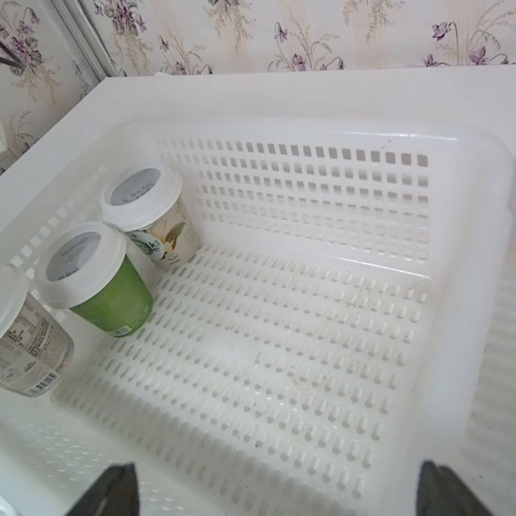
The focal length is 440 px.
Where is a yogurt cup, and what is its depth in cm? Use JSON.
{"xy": [141, 199], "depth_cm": 36.6}
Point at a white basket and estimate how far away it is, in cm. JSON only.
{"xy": [293, 378], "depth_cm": 30.8}
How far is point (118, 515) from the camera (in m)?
0.086
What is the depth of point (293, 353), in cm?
32.1
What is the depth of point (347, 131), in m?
0.304
